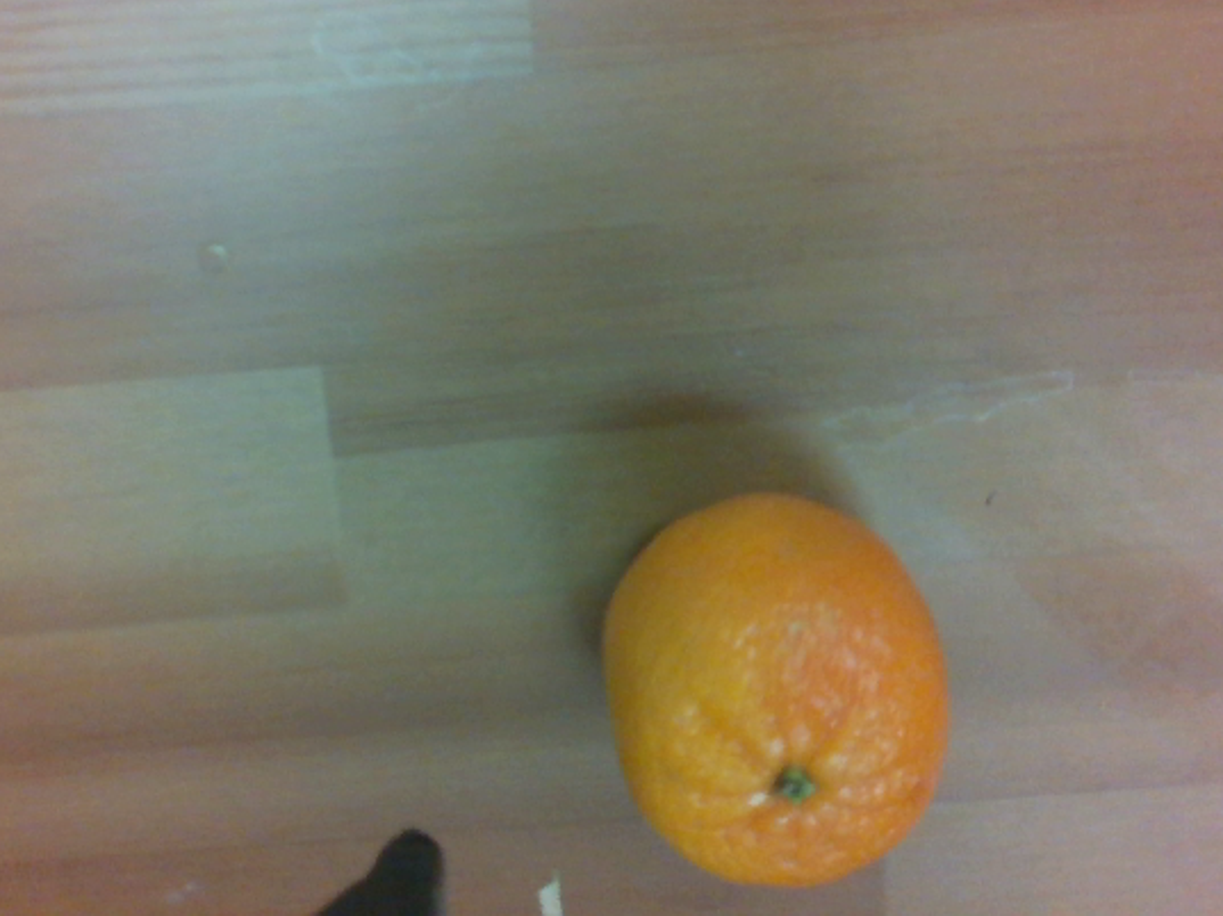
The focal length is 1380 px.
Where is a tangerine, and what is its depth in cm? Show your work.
Pixel: (775, 689)
Opposite edges: (615, 723), (941, 658)
Apparent size = sqrt((941 - 615)**2 + (723 - 658)**2) = 332 px
True size ~ 4.5 cm
Depth = focal length * true size / apparent size = 1380 * 4.5 / 332 = 18.7 cm
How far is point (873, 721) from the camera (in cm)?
18.0
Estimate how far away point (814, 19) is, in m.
0.20
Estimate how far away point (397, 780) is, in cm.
22.3
